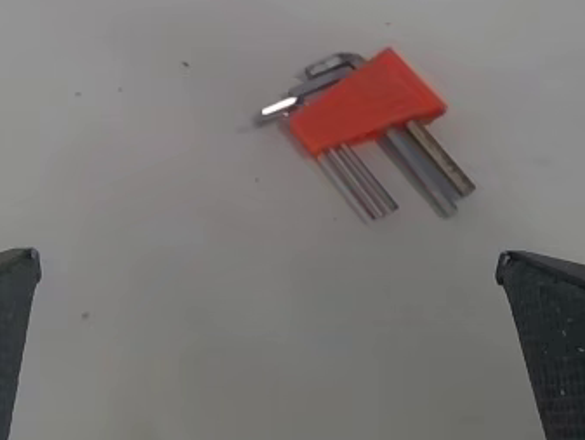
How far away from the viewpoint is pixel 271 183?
0.664 ft

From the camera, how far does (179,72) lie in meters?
0.222

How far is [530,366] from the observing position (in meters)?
0.100

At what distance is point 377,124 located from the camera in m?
0.218

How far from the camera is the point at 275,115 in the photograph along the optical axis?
0.713ft

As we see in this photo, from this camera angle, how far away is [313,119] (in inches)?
8.56

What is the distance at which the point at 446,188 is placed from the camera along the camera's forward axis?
0.687 ft

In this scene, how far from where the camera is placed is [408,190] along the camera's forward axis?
0.681 ft
